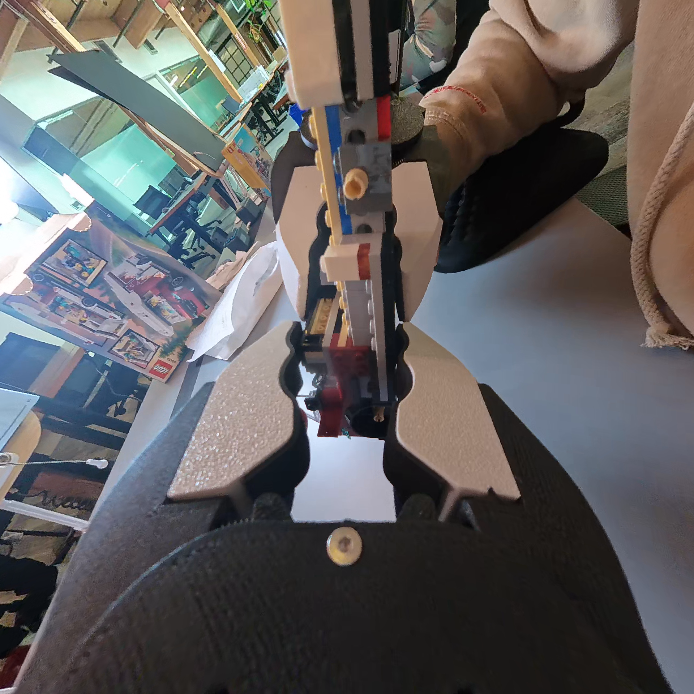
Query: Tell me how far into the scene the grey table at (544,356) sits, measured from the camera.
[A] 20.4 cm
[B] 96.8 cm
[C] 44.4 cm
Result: A
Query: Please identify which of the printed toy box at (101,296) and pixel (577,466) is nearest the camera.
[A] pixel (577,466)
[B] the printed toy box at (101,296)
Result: A
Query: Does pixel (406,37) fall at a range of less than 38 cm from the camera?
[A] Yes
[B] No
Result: B
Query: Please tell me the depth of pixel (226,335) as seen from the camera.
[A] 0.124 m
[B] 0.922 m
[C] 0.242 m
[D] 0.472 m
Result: D
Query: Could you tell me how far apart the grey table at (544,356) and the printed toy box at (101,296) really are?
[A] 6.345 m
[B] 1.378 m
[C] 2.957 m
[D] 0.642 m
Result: D
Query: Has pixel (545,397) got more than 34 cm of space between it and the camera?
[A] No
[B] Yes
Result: A
